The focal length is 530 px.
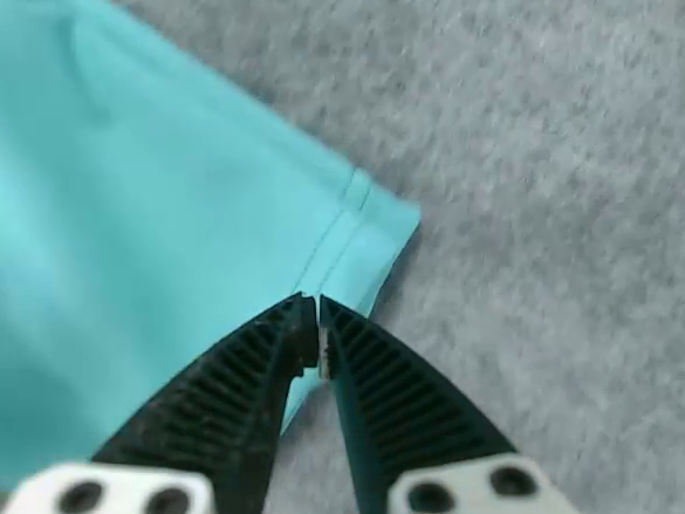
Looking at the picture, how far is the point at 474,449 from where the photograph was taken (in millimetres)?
87

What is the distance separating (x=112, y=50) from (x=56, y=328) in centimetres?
8.8

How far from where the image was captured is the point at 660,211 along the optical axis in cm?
18.0

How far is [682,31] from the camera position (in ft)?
0.533

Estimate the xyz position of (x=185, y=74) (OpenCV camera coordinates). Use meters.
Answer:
(-0.048, -0.056, 0.162)

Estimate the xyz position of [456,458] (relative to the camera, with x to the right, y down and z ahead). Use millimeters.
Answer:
(18, 31, 84)

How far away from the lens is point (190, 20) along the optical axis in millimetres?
159

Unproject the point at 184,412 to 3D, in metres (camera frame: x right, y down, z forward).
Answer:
(-0.027, 0.026, 0.091)

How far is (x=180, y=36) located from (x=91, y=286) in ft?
0.270

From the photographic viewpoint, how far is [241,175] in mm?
165

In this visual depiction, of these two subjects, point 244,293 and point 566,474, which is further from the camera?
point 566,474

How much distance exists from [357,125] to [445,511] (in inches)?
4.80

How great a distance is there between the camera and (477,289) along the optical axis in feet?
0.615

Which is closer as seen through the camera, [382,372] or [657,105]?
[382,372]

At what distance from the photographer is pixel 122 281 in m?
0.170

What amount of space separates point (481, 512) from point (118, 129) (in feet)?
0.470

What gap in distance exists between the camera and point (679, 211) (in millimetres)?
180

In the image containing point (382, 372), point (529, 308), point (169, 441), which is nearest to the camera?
point (169, 441)

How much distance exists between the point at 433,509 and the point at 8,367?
0.151 meters

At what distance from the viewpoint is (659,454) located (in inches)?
8.44

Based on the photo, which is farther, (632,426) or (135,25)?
(632,426)

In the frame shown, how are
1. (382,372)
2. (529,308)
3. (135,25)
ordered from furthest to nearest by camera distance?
(529,308)
(135,25)
(382,372)

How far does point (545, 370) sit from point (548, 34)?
117 millimetres
